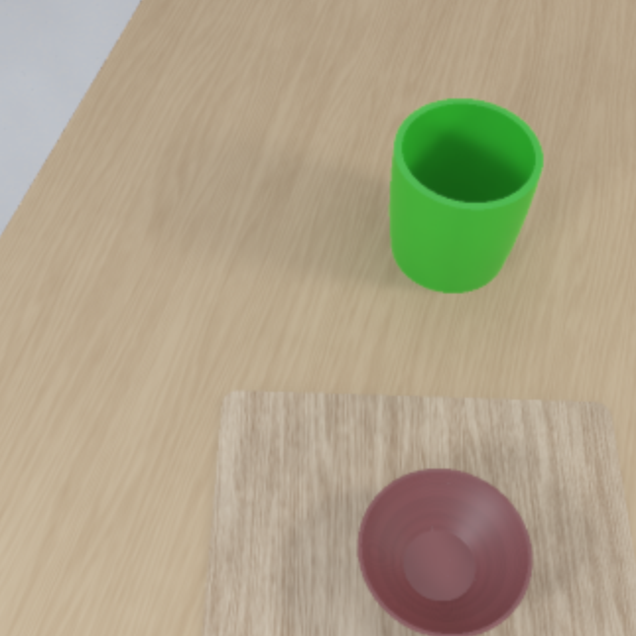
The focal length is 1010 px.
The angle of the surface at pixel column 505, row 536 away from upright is 45°.
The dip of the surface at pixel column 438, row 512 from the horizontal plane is 41°.
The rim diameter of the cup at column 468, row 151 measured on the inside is 84 mm.
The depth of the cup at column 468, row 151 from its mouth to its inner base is 93 mm.
